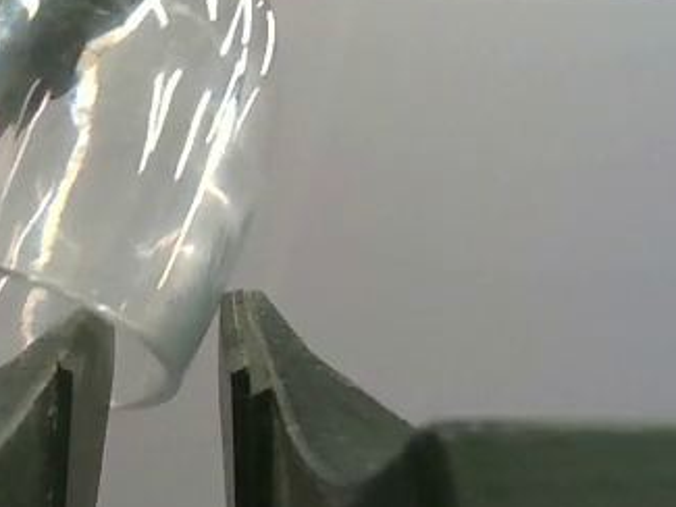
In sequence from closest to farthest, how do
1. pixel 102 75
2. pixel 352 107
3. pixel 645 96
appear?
pixel 102 75 < pixel 645 96 < pixel 352 107

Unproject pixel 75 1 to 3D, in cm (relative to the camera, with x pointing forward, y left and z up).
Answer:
(13.0, 4.4, 4.2)

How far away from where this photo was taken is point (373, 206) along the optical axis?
728 millimetres

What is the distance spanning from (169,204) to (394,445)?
0.209ft

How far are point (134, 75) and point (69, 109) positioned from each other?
0.01 m

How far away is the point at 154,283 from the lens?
0.411 feet

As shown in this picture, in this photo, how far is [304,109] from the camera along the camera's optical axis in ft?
2.53

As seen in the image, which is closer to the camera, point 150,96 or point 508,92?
point 150,96

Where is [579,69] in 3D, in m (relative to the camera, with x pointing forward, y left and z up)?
(0.720, -0.201, 0.156)

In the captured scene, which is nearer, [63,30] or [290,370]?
[290,370]

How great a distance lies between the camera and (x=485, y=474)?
0.04 meters

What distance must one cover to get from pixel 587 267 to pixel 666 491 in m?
0.66

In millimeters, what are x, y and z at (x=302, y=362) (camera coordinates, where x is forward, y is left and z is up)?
(106, 5, -14)

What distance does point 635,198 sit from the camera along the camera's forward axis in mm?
679

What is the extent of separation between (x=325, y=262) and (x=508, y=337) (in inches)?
6.41

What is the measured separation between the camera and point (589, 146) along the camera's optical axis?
0.70m

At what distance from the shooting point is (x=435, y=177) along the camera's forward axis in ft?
2.37

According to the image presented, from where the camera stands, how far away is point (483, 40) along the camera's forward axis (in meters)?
0.75

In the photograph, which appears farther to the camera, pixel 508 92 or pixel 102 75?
pixel 508 92

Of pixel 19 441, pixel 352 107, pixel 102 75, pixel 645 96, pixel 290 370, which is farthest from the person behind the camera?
pixel 352 107

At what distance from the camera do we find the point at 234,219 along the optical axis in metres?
0.14

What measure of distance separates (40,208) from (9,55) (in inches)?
1.12

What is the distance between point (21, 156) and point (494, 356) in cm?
58.5
